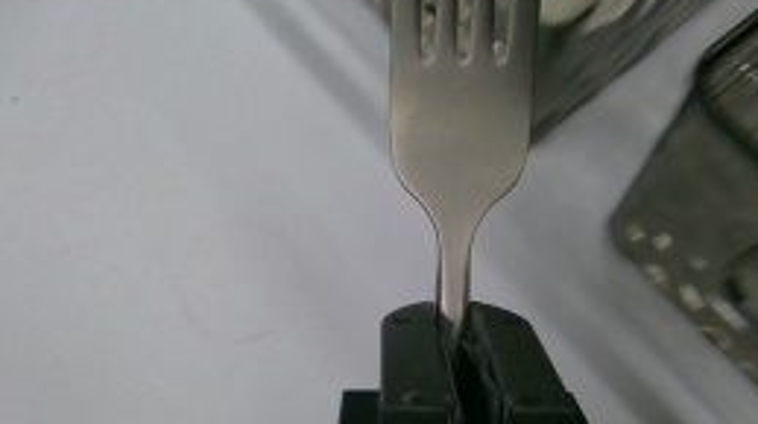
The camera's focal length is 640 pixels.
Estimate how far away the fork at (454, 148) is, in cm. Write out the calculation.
Real span: about 2.2 cm
Edges: (393, 145), (525, 152)
Apparent span = sqrt((525 - 393)^2 + (152 - 145)^2) = 132 px
Depth = focal length * real span / apparent span = 640 * 2.2 / 132 = 10.7 cm
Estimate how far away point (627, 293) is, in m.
0.187
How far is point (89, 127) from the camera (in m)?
0.219
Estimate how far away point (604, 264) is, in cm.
19.0
